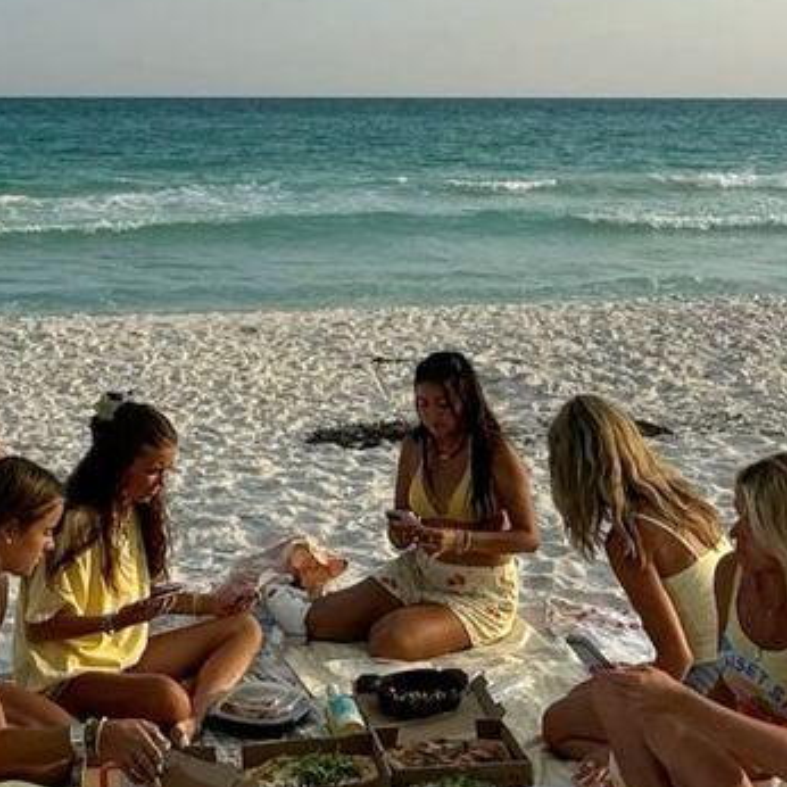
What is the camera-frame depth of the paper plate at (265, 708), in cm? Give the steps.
Opposite edges: (207, 714), (312, 713)
Real size across the line of sight: about 36.4 cm
Size in pixels = sqrt((312 - 207)^2 + (714 - 713)^2) = 105 px
Focal length: about 1520 px
Depth = focal length * real size / size in pixels = 1520 * 36.4 / 105 = 526.9 cm
